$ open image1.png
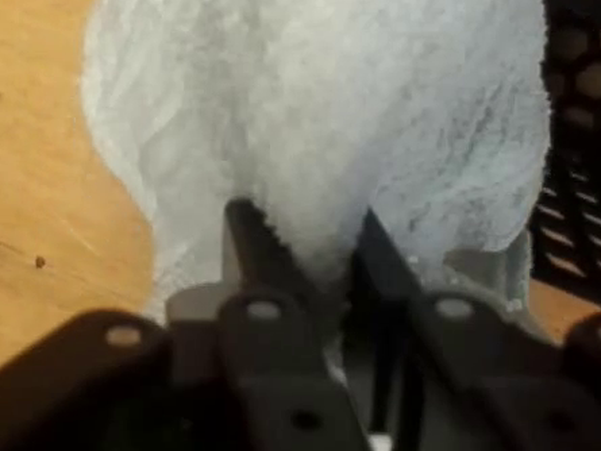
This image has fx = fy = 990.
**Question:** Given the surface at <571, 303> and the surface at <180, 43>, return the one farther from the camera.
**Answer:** surface at <571, 303>

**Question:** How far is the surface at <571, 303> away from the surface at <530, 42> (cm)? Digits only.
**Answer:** 26.8

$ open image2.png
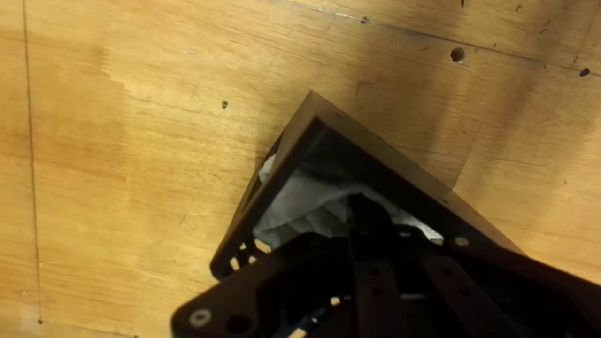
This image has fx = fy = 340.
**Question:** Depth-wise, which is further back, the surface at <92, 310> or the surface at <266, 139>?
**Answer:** surface at <92, 310>

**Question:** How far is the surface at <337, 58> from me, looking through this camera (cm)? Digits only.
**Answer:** 24.2

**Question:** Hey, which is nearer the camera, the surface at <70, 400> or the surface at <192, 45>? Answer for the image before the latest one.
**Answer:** surface at <70, 400>

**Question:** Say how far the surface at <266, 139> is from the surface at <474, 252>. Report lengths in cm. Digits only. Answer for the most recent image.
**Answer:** 17.7

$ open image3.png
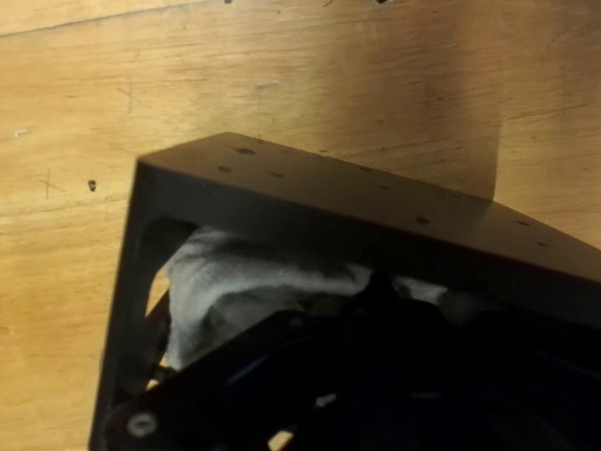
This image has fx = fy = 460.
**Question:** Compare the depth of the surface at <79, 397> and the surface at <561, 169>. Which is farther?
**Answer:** surface at <79, 397>

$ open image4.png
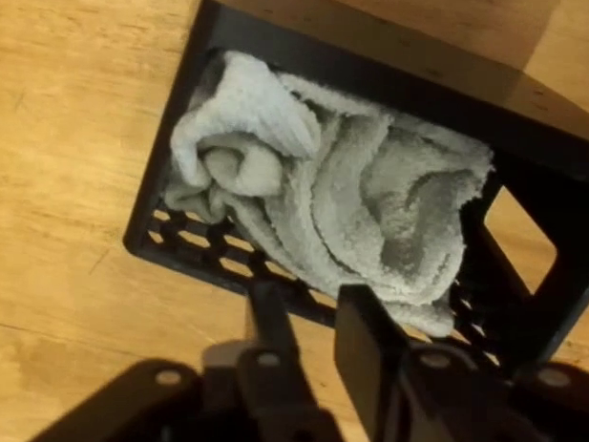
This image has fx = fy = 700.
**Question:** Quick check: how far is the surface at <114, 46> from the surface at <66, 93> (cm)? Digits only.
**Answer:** 3.3

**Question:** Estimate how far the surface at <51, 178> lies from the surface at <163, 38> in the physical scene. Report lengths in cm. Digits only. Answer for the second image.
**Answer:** 14.6

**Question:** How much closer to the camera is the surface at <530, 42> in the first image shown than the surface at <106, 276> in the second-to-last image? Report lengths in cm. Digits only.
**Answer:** 7.0

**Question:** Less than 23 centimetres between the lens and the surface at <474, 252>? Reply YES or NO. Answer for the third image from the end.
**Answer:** YES.

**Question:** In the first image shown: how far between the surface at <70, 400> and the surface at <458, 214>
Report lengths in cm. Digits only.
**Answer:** 8.7

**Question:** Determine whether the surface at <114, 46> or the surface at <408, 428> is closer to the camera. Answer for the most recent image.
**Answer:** surface at <408, 428>

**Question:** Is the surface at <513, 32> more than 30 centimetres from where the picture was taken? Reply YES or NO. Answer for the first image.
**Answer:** NO.

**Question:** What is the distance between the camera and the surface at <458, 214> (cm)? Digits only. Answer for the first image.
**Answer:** 17.4

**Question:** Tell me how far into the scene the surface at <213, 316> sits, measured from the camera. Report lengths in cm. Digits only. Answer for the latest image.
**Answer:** 37.2

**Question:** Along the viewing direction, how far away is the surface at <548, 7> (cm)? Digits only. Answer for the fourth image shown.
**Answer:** 31.5

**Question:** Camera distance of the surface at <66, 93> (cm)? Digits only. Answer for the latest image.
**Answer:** 32.2

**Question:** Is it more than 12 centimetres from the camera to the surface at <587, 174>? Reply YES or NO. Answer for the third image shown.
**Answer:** YES.

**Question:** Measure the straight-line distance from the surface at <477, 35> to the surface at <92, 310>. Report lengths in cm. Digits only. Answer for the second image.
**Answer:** 38.7

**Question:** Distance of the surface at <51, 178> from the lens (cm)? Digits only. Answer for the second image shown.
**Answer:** 27.4

